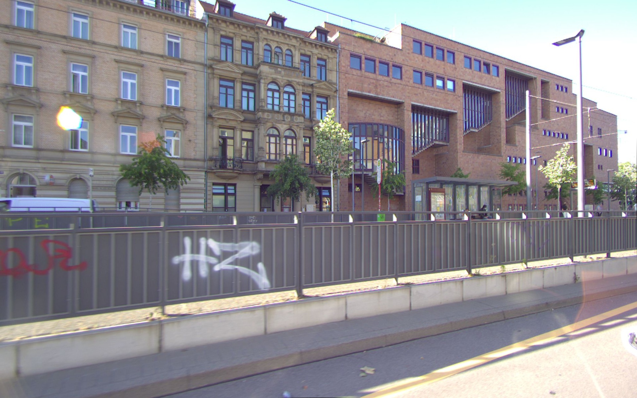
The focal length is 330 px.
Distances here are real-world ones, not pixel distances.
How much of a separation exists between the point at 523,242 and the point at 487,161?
4171 cm

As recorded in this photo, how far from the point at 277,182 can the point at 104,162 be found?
12.2 metres

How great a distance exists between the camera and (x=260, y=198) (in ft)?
94.1

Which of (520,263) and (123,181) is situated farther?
(123,181)

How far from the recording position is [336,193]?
3176 cm

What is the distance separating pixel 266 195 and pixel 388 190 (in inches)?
464

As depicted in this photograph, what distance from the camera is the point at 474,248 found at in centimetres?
515

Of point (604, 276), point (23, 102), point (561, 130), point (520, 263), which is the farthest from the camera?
point (561, 130)

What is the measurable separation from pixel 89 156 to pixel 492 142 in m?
45.6

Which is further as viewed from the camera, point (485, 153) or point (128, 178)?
point (485, 153)

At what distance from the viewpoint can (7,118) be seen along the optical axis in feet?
68.3

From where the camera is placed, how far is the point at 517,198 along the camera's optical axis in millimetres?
45639

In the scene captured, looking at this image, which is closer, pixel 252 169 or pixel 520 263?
pixel 520 263

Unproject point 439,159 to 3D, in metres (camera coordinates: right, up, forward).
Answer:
(15.33, 5.21, 42.17)

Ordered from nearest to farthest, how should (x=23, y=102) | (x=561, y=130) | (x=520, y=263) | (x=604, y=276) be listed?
(x=520, y=263) → (x=604, y=276) → (x=23, y=102) → (x=561, y=130)

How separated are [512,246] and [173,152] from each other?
82.7 ft

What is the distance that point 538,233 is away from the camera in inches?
235

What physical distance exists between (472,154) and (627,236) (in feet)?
120

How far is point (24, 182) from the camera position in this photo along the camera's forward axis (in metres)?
21.5

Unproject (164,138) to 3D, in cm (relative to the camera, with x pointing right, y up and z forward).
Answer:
(-1209, 469, 2517)

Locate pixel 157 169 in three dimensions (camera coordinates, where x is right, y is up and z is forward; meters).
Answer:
(-10.57, 1.97, 21.07)

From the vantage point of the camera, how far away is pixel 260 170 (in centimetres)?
2707

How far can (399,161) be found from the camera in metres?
35.0
